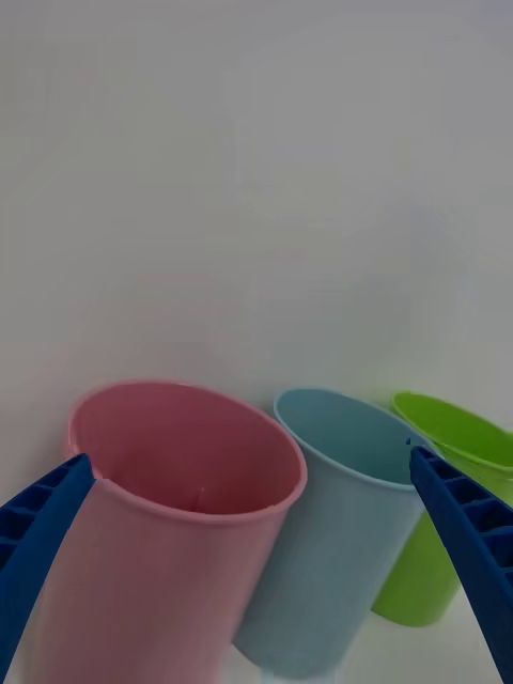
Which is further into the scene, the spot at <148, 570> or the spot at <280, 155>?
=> The spot at <280, 155>.
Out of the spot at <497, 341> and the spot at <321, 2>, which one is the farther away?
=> The spot at <497, 341>.
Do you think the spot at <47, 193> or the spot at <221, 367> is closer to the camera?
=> The spot at <47, 193>.
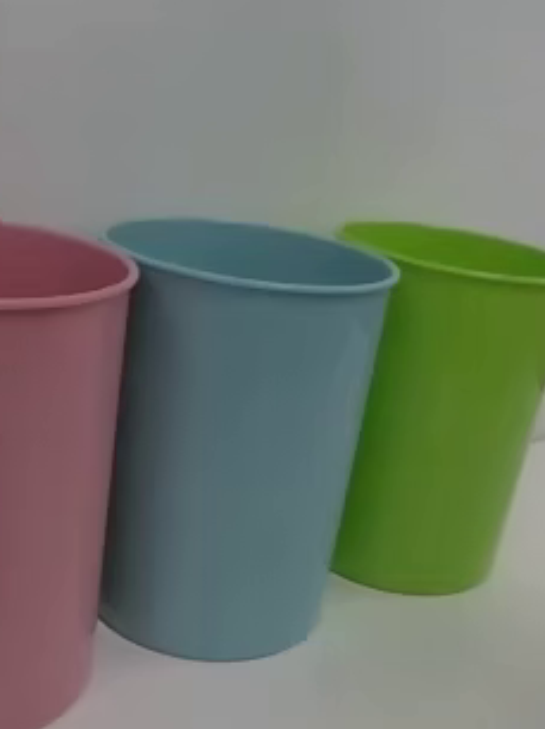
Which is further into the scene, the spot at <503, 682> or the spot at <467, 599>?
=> The spot at <467, 599>.
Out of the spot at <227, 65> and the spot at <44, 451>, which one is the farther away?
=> The spot at <227, 65>.
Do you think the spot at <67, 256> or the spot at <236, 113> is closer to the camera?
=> The spot at <67, 256>.
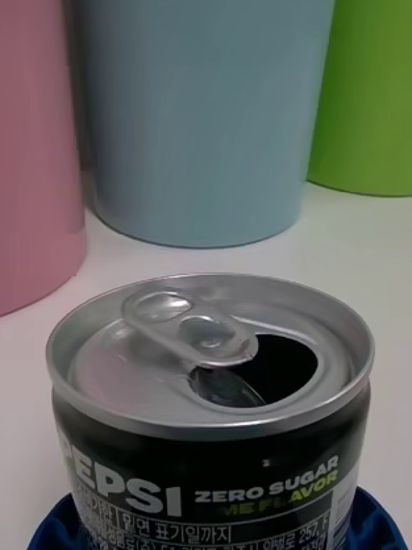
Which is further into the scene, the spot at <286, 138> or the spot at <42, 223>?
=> The spot at <286, 138>.
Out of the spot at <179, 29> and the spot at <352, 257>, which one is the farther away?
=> The spot at <352, 257>.
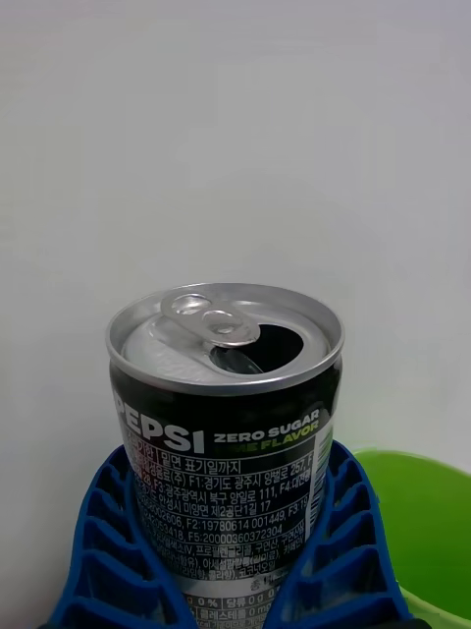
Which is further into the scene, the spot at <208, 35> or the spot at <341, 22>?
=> The spot at <341, 22>.
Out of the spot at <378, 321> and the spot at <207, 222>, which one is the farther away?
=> The spot at <378, 321>.
